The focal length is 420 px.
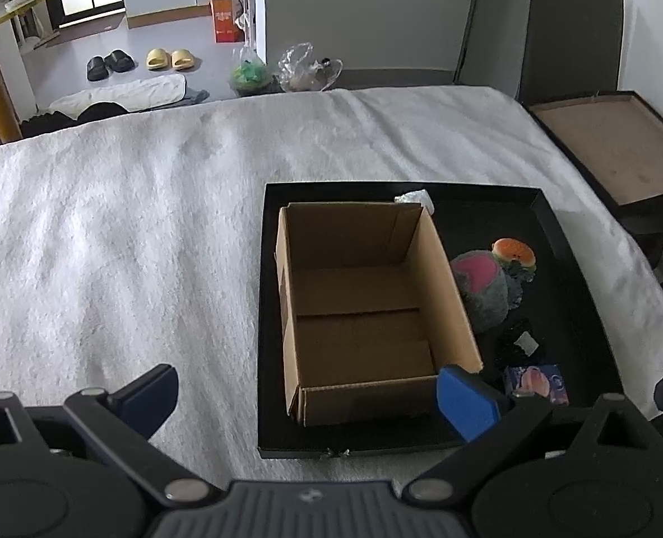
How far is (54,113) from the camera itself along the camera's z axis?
1.35 meters

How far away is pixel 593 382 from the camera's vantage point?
40.6 centimetres

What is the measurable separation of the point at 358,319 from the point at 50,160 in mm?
613

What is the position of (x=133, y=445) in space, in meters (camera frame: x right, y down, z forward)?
(-0.038, 0.034, 0.069)

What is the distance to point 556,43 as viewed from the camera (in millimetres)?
763

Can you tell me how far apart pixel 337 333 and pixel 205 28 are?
2324 millimetres

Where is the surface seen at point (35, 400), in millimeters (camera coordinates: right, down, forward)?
(-312, 140, 344)

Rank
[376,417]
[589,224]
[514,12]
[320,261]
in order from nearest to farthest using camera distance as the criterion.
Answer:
1. [376,417]
2. [320,261]
3. [589,224]
4. [514,12]

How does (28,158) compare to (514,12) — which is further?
(514,12)

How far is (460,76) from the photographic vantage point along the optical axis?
1755mm

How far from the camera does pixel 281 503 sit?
0.183 ft

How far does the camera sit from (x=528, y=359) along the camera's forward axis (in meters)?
0.41

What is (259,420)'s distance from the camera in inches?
13.80

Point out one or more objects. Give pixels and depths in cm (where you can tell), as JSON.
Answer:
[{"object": "white blanket", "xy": [89, 243], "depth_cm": 49.2}, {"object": "burger toy", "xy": [514, 252], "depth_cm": 48.0}, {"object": "blue tissue pack", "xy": [535, 382]}, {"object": "black tray", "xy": [571, 277], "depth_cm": 48.6}]

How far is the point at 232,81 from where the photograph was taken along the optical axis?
1.46 meters

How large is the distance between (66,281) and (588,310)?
65.8cm

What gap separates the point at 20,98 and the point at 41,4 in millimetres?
1578

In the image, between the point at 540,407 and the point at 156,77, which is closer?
the point at 540,407
